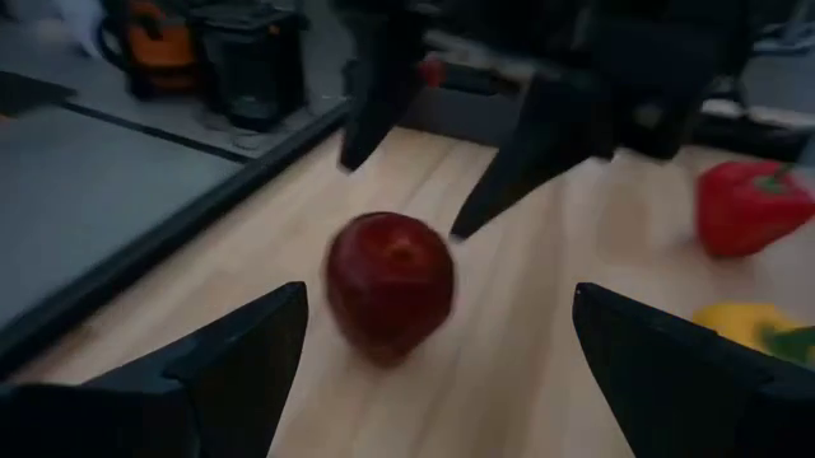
Input: Work out how far the apple at pixel 389,260 is from the camera's viewpoint.
Output: The apple at pixel 389,260 sits about 20.1 cm away.
Input: Of the yellow pepper at pixel 751,323 and the red pepper at pixel 754,204, which one is farther from the camera?
Output: The red pepper is deeper.
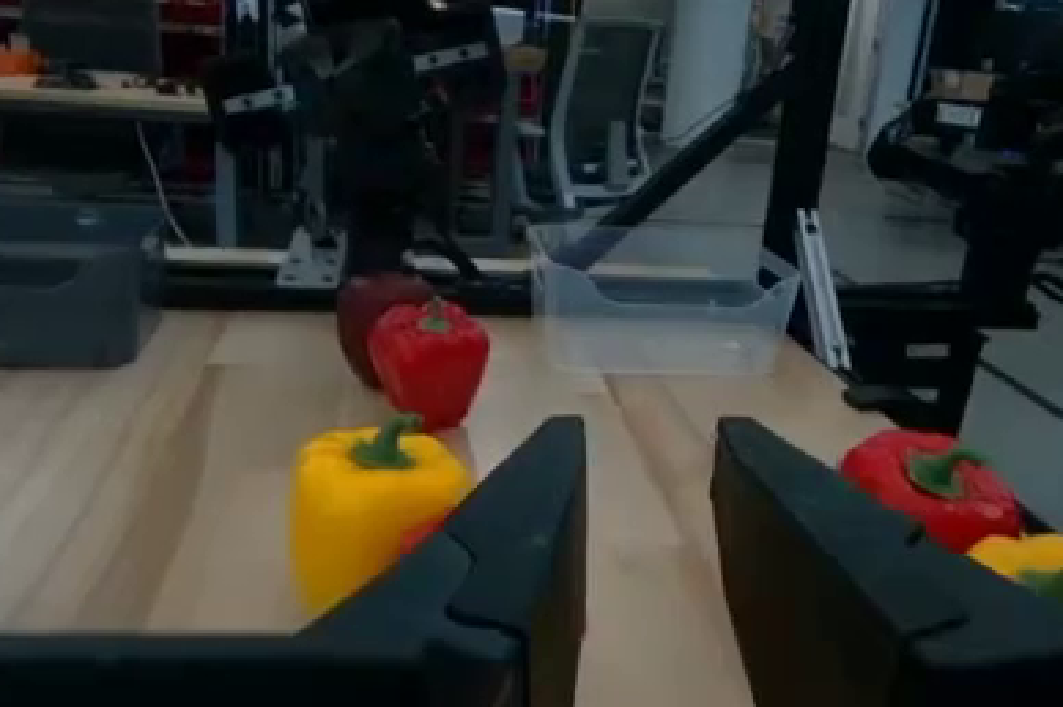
Input: Work out how far the red pepper at pixel 426,341 is from the camera's viewpoint.
Output: The red pepper at pixel 426,341 sits about 51.7 cm away.
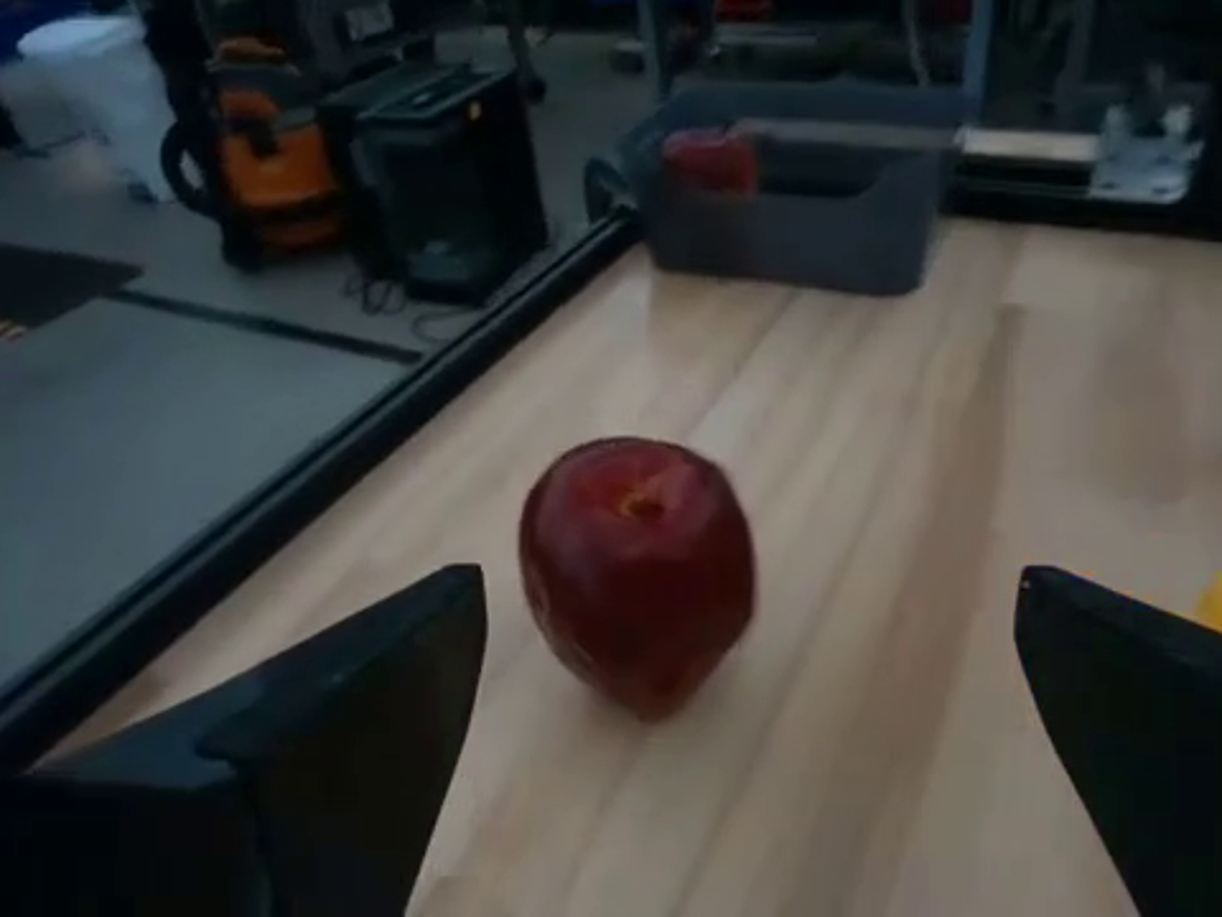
Input: Work out how far the apple at pixel 637,536 is from the camera's viewpoint.
Output: The apple at pixel 637,536 sits about 22.3 cm away.
